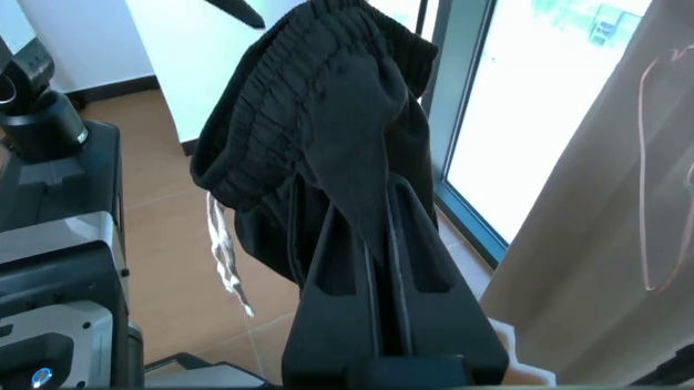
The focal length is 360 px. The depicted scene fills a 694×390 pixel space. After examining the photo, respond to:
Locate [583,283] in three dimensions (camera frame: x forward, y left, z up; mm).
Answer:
(867, -583, -217)

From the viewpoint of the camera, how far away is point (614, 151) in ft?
2.42

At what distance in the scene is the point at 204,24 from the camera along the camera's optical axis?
1.54 meters

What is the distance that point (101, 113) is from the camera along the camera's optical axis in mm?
2205

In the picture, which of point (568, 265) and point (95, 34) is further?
point (95, 34)

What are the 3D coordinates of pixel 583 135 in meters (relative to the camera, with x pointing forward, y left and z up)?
(0.749, -0.501, 0.126)

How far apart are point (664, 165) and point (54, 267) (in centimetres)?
96.8

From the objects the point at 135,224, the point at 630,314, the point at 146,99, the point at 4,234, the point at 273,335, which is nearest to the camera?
the point at 4,234

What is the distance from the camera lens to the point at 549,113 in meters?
1.18

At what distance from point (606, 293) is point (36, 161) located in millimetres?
1145

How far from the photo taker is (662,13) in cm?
57.5

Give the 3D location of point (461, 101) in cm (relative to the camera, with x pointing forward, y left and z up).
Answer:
(151.5, -48.9, 39.8)

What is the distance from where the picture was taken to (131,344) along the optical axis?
434 mm

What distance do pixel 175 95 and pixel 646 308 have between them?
189.3 cm

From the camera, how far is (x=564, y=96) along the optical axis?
1.11 metres

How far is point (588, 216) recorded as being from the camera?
0.85 meters

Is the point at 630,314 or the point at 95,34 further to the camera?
the point at 95,34

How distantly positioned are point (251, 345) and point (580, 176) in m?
1.08

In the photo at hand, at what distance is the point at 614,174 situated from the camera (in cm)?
76.6

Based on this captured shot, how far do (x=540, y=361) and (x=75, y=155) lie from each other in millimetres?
1304

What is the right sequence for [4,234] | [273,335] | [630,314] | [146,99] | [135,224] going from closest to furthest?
[4,234]
[630,314]
[273,335]
[135,224]
[146,99]

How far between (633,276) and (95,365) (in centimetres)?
98.8

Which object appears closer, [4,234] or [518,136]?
[4,234]
